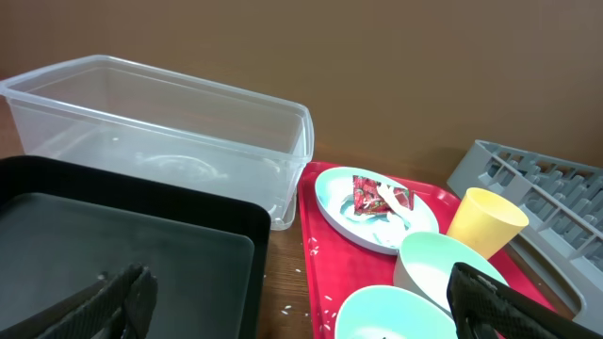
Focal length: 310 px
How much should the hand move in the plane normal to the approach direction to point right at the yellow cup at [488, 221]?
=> 22.6 centimetres right, 14.5 centimetres down
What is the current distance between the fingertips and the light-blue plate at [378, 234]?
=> 32.1 centimetres
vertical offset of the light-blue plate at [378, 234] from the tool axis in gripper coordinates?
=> 17.6 centimetres down
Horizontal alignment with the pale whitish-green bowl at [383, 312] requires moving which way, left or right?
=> Right
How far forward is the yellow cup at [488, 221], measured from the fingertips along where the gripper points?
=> 23.2 centimetres
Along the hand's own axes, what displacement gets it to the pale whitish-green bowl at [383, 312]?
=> 7.3 centimetres right, 15.9 centimetres down, 11.6 centimetres forward
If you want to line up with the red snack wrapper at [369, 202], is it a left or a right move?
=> Right
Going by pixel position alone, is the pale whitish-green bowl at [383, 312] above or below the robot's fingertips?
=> Below
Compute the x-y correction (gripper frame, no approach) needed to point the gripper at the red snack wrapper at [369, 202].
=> 9.2 centimetres right, 14.8 centimetres down
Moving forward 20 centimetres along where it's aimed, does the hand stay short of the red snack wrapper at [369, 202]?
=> Yes
